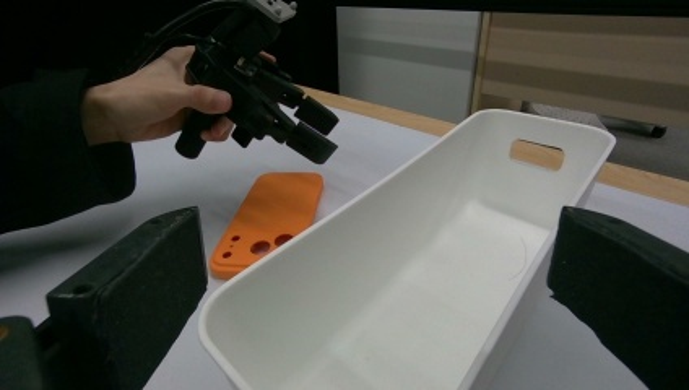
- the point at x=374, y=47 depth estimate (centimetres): 165
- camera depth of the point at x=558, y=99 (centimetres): 128
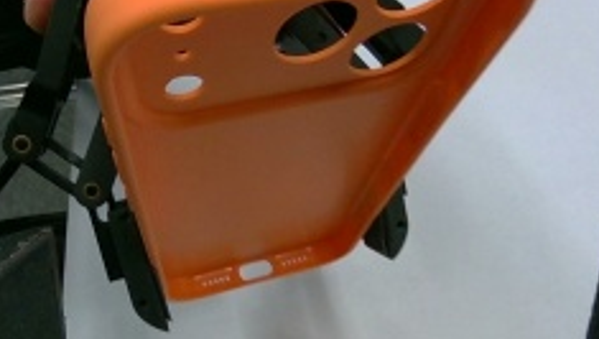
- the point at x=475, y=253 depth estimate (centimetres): 27
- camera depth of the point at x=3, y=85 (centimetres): 139
